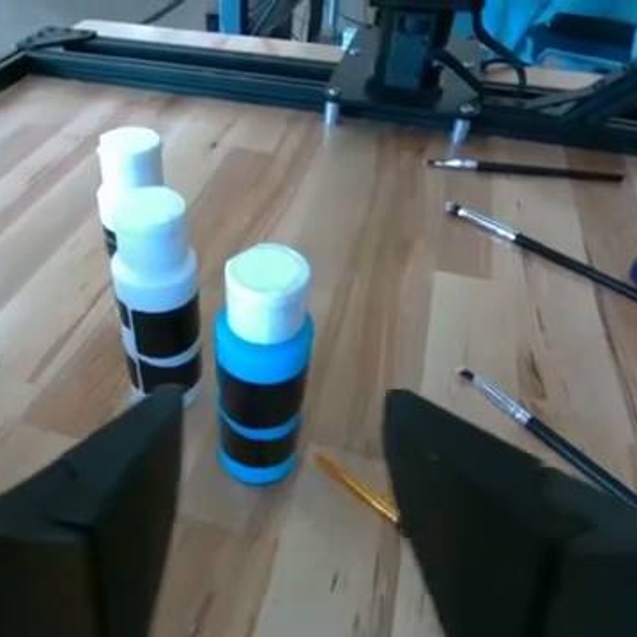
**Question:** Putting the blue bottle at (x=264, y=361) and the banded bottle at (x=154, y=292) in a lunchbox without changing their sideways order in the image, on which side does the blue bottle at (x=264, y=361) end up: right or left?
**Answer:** Right

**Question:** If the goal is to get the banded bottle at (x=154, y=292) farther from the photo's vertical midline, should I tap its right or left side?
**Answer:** Right

